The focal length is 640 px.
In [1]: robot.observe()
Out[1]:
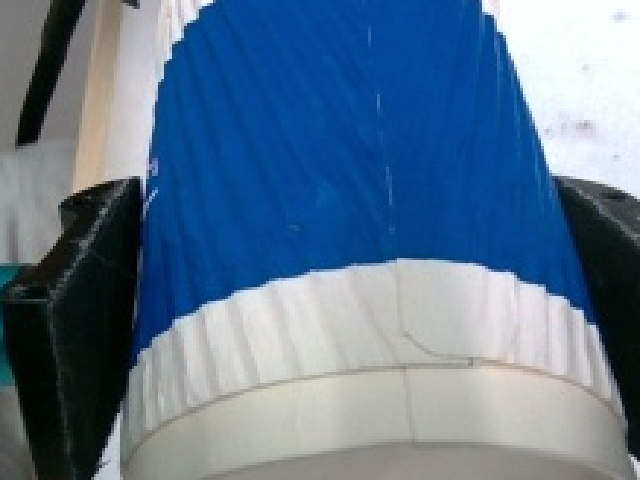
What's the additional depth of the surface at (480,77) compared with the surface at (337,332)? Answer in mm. 27 millimetres
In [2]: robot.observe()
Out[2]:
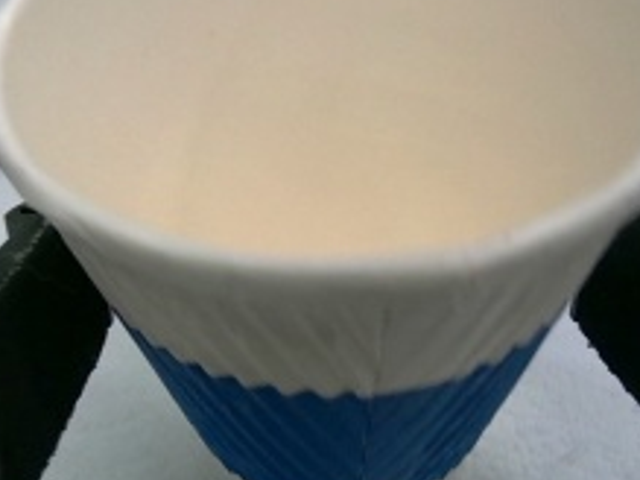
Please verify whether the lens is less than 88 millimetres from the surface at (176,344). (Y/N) Y
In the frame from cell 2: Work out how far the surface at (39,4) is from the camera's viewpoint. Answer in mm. 75 millimetres
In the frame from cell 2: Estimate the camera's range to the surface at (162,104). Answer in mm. 84 millimetres
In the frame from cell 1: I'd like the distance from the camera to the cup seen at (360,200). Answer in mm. 77 millimetres
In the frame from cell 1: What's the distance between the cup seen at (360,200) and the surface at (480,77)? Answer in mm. 33 millimetres
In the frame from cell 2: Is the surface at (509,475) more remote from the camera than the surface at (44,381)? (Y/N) Y
